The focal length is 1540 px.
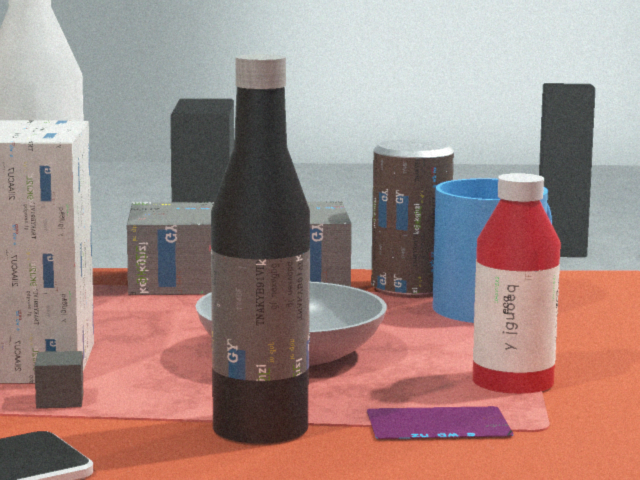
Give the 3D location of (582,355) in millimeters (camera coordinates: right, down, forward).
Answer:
(191, 84, 1118)

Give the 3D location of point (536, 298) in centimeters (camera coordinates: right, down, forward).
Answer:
(14.3, 3.9, 101.4)

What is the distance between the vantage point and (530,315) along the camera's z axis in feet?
3.333

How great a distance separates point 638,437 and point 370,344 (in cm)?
24.6

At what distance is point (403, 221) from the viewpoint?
1.245 metres

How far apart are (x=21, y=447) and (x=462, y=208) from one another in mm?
421

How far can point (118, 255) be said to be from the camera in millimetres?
4280

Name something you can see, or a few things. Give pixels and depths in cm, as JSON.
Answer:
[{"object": "block", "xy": [59, 379], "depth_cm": 98.7}]

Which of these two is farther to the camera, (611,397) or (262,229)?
(611,397)

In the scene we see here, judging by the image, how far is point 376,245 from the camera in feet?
4.157

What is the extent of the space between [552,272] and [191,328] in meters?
0.298

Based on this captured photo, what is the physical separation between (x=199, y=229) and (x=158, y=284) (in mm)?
57

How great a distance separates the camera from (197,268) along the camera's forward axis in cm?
126.0

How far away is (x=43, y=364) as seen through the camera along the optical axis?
0.985 metres

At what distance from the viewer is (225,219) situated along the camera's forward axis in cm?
90.9

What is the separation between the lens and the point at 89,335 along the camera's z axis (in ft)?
3.606

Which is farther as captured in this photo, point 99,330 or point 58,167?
point 99,330

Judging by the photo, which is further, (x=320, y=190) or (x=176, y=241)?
(x=320, y=190)
